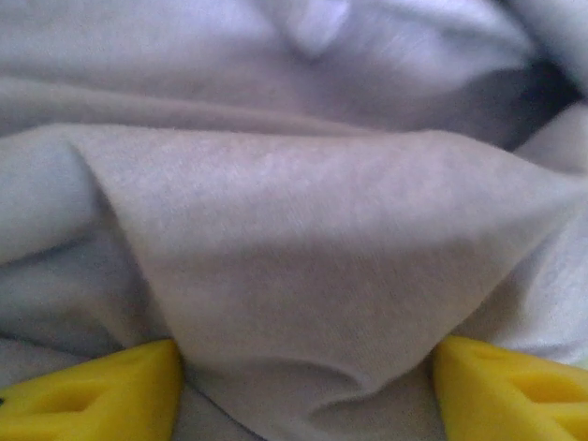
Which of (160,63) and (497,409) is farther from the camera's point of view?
(160,63)

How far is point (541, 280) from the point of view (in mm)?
85

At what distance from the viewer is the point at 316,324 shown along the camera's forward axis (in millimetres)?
79

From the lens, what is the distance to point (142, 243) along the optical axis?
0.241 ft

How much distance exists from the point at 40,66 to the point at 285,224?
0.251ft

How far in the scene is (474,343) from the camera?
0.272 ft

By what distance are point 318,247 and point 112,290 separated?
5.1 centimetres

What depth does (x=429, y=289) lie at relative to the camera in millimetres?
77

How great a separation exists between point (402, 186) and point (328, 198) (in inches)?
0.62

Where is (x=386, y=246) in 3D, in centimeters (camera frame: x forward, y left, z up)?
(7.4, -1.9, -0.5)

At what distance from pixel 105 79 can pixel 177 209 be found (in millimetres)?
51

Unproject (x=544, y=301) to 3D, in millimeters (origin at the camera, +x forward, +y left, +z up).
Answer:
(86, -60, -20)

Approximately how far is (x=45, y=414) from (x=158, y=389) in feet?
0.08

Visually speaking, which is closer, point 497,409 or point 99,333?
point 497,409

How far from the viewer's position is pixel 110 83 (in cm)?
9.6

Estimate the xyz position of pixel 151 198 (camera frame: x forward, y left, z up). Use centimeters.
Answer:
(7.0, 2.7, 0.4)

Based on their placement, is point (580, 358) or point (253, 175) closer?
point (253, 175)

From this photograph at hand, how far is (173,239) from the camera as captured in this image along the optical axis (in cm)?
7.2

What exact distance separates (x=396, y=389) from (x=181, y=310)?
0.06m

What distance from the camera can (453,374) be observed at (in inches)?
3.21

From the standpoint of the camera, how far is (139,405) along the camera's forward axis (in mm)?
73
